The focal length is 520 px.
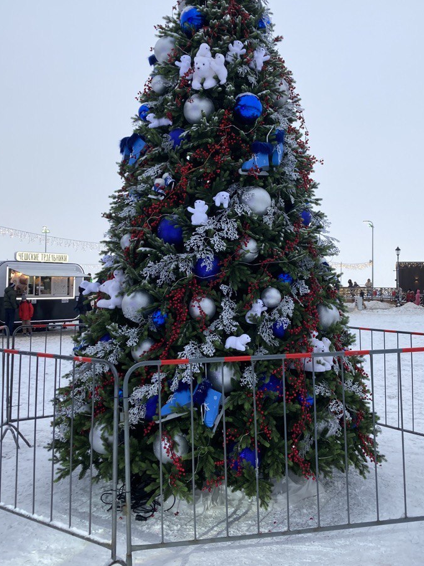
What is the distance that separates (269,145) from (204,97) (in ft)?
2.26

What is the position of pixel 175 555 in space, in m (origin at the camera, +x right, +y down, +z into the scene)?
(-0.25, 1.89, 3.67)

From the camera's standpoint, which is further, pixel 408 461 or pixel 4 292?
pixel 4 292

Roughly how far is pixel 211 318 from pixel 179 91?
6.47ft

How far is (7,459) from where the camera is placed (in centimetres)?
577

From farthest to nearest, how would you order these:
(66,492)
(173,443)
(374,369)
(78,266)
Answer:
(78,266)
(374,369)
(66,492)
(173,443)

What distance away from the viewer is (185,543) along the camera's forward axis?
326 cm

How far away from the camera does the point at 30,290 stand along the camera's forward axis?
60.6ft

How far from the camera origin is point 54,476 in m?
5.23

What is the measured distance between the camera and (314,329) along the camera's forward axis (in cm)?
438

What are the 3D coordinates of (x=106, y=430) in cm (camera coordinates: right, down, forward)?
(-83, 117, 414)

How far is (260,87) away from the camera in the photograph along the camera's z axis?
174 inches

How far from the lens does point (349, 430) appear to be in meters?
4.40

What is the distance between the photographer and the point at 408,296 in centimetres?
3614

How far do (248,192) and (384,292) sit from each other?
4100 cm

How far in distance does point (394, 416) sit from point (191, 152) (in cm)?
533

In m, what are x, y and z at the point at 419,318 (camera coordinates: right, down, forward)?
(9.68, 1.66, 23.93)

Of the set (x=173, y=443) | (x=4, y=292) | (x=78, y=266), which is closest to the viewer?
(x=173, y=443)

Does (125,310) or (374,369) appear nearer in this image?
(125,310)

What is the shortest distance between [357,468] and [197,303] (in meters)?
2.05

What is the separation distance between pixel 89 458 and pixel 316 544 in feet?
6.27

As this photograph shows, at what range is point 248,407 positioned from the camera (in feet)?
13.0

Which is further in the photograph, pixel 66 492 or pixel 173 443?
pixel 66 492
